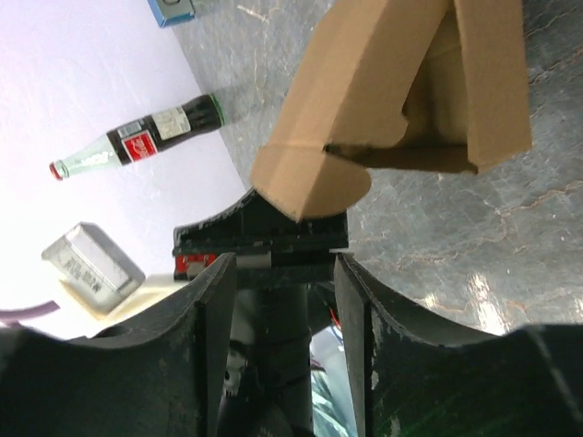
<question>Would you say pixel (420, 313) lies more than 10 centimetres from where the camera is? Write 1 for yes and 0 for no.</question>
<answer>0</answer>
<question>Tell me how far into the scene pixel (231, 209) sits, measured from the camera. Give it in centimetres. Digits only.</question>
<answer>20.1</answer>
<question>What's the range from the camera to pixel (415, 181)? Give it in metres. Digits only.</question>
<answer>0.244</answer>
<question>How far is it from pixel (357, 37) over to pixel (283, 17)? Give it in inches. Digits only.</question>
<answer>8.4</answer>
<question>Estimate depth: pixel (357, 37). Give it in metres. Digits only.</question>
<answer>0.118</answer>
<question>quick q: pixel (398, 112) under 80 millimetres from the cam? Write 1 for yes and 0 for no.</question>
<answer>0</answer>
